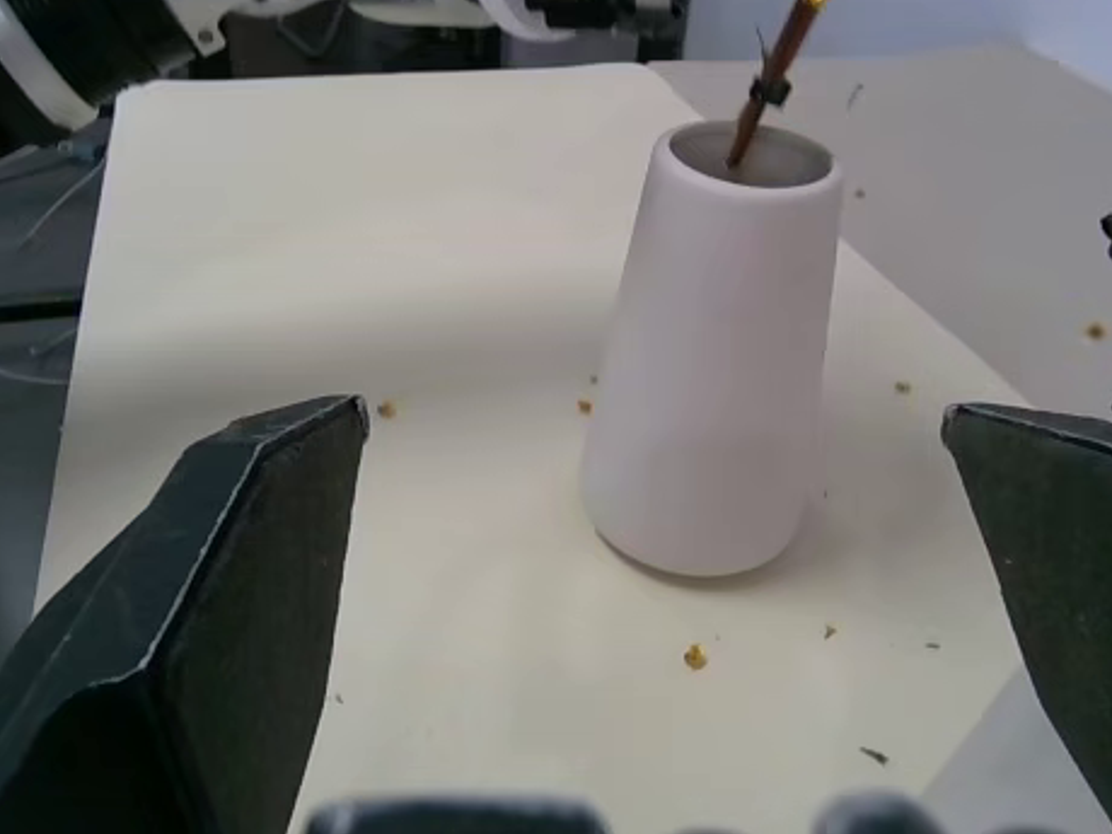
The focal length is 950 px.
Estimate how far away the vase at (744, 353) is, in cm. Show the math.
True span ≈ 6.8 cm
Opposite edges: (611, 338), (822, 362)
Span in pixels = √((822 - 611)² + (362 - 338)²) = 212 px
Distance from the camera = focal length · true span / span in pixels = 950 · 6.8 / 212 = 30.5 cm
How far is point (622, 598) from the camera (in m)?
0.322
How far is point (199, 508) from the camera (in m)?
0.069
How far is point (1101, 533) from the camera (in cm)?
7.7
